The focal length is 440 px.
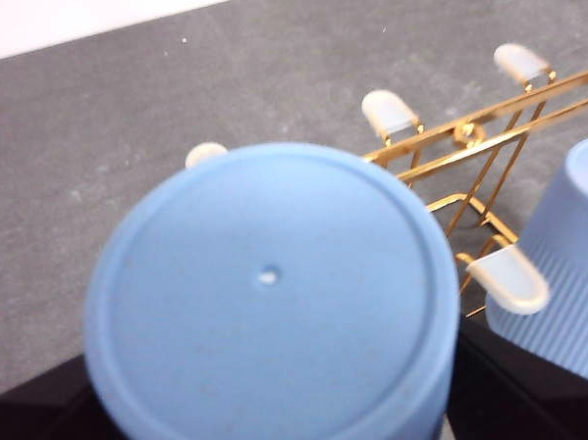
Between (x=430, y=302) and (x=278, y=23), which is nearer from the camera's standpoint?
(x=430, y=302)

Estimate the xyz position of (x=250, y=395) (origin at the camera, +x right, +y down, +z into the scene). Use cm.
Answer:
(-0.6, 2.7, 6.7)

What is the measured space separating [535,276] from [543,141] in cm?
28.6

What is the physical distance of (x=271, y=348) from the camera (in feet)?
0.23

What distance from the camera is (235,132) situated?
409mm

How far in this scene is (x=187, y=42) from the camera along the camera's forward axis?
0.49 meters

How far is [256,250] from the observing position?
0.265 feet

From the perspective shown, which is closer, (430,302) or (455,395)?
(430,302)

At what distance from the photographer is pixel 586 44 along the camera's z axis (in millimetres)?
472

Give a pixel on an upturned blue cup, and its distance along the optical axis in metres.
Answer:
[270, 299], 0.076 metres

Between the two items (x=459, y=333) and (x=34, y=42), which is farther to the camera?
(x=34, y=42)

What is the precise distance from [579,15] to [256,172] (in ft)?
1.90

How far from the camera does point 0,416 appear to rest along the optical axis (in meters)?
0.07

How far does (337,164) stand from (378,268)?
2.4 cm

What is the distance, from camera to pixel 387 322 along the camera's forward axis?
72 mm

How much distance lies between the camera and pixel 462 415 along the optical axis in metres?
0.10

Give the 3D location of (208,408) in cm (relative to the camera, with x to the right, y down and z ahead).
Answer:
(-1.3, 2.8, 6.7)
